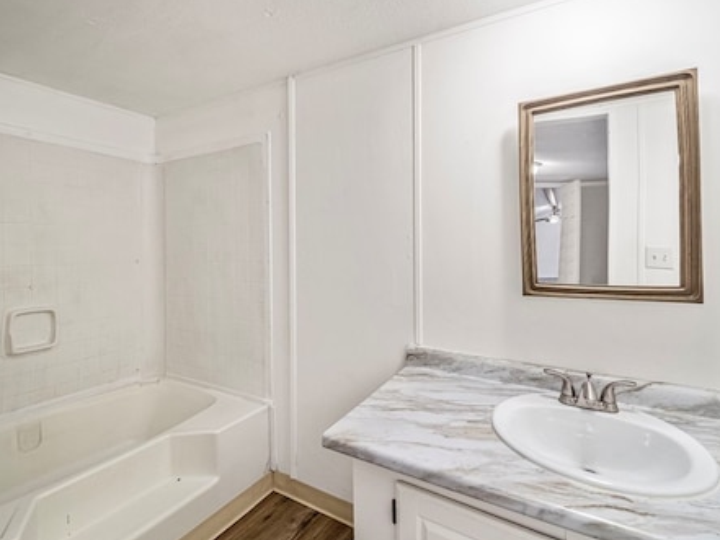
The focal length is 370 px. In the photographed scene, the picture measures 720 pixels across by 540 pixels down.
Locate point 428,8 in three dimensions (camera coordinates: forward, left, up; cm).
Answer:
(139, -26, 101)

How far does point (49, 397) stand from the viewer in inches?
79.7

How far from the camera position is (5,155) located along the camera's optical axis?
1.84 metres

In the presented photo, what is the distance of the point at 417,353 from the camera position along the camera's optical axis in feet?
5.25

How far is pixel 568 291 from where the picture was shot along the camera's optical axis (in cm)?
132

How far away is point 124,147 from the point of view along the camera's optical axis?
2.33 meters

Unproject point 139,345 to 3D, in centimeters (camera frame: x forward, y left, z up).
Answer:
(244, 149, -50)

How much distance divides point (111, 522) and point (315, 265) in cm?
141

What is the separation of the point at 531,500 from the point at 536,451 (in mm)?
197

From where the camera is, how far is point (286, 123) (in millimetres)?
1949

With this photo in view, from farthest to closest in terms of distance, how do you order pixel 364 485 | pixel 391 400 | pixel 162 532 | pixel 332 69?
pixel 332 69 > pixel 162 532 > pixel 391 400 > pixel 364 485

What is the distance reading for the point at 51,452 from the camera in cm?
195

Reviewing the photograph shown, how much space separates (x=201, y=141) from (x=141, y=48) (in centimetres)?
70

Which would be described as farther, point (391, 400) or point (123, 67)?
point (123, 67)

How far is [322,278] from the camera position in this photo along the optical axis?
1870mm

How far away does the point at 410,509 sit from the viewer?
984mm

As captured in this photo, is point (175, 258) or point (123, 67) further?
point (175, 258)

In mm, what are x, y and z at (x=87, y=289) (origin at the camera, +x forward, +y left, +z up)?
(2181, 1664, -114)

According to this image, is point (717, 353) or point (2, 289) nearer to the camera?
point (717, 353)

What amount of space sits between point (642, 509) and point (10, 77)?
302 cm

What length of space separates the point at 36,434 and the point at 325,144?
2142 millimetres

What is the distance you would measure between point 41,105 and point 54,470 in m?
2.00

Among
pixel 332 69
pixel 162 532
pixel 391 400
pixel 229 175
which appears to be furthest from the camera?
pixel 229 175
